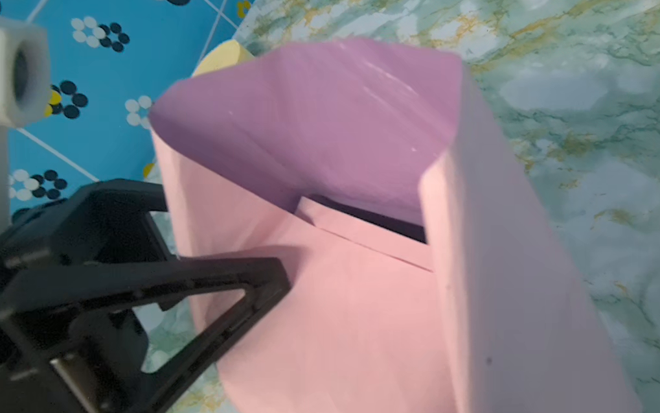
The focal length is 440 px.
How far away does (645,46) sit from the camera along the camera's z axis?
25.3 centimetres

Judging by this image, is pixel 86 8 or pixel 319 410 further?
pixel 86 8

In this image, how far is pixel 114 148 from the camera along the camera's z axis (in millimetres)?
742

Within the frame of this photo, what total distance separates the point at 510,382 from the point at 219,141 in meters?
0.131

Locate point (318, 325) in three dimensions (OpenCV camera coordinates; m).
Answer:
(-0.002, 0.041, 0.168)

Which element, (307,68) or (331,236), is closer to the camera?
(307,68)

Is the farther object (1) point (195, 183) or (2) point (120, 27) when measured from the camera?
(2) point (120, 27)

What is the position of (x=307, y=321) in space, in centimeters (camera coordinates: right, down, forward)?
(-0.6, 4.1, 17.2)

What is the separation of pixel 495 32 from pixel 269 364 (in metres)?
0.317

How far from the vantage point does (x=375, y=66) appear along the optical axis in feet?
0.364

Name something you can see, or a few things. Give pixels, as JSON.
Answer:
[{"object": "gift box", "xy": [380, 222]}]

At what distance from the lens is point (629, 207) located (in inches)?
8.60

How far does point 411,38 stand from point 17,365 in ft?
1.245

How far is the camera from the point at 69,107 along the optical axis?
2.316ft

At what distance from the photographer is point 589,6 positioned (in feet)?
0.986

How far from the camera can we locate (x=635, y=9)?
270 millimetres

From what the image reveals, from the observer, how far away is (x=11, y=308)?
0.159m
